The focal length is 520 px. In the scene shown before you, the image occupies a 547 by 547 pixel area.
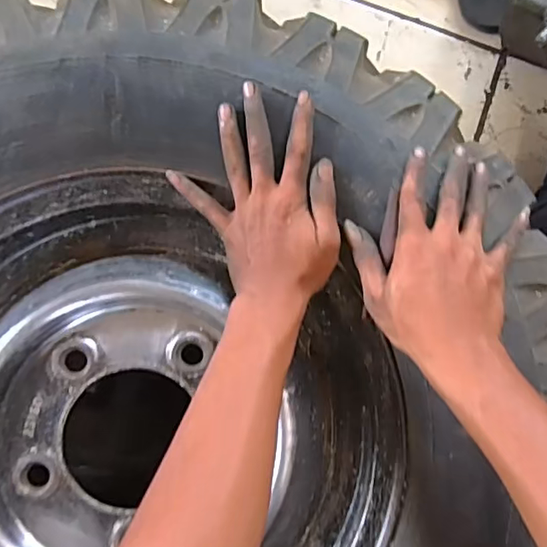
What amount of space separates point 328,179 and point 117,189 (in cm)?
18.0

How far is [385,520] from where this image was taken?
40.4 centimetres

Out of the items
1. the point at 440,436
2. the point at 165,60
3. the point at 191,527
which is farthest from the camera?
the point at 165,60

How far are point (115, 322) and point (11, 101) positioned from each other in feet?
0.61

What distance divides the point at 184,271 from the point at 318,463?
0.20m

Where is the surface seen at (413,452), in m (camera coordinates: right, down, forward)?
(0.114, 0.146, 0.405)

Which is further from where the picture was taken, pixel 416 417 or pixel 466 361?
pixel 416 417

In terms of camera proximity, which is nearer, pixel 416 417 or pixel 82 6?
pixel 416 417

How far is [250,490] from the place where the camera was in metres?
0.32

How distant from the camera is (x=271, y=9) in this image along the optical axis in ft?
2.10

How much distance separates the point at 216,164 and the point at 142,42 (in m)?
0.11

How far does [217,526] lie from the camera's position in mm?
289

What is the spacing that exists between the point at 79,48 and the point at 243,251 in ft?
0.67

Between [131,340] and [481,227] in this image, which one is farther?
[131,340]

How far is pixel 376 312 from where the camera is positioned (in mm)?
398

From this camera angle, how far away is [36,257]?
49.9 cm

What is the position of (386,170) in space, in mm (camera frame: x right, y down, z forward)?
(93, -82, 421)

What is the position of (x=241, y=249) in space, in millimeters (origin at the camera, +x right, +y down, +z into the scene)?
(-24, -18, 434)

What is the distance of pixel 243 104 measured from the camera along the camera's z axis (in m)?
0.43

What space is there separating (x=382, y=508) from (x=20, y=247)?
37.9cm

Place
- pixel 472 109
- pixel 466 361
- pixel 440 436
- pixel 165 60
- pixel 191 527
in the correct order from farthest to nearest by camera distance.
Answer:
pixel 472 109 → pixel 165 60 → pixel 440 436 → pixel 466 361 → pixel 191 527

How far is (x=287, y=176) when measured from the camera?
1.384 feet

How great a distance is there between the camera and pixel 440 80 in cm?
65.7
